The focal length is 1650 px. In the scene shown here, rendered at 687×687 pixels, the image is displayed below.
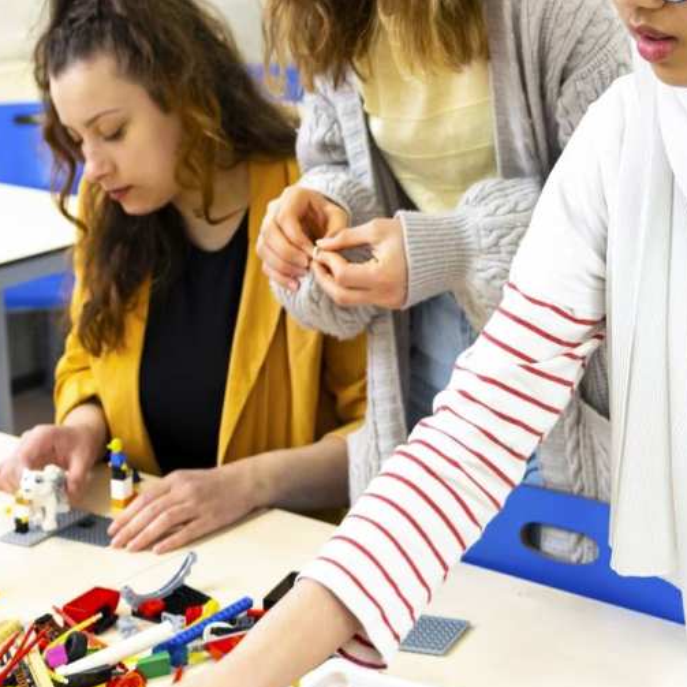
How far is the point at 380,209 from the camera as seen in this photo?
6.66 feet

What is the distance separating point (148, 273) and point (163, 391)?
0.16 m

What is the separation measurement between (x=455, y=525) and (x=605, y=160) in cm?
33

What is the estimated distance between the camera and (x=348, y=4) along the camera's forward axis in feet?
6.31

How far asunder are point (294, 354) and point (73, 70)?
0.48m

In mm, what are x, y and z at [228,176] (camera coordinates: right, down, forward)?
(-161, -235, 2343)

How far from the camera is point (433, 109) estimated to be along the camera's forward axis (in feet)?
6.41

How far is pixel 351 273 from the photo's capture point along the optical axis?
183 centimetres

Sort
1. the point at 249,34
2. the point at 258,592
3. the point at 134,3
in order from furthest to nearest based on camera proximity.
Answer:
the point at 249,34
the point at 134,3
the point at 258,592

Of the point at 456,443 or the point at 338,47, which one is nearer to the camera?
the point at 456,443

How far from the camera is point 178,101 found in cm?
222

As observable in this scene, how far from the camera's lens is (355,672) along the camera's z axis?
148 cm

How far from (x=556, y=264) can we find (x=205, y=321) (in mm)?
980

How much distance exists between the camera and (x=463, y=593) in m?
1.72

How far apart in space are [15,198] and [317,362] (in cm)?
180

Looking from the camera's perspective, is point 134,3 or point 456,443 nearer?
point 456,443

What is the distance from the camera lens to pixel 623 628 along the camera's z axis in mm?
1619

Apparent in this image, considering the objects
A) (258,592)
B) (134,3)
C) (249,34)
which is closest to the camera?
(258,592)

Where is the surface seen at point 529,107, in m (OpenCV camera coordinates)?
(0.21, -0.27, 1.88)

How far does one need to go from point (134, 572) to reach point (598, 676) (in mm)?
574

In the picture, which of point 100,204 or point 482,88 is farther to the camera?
point 100,204

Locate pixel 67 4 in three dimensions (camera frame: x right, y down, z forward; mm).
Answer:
(-383, -472, 2319)

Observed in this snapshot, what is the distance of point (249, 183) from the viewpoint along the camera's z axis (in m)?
2.34
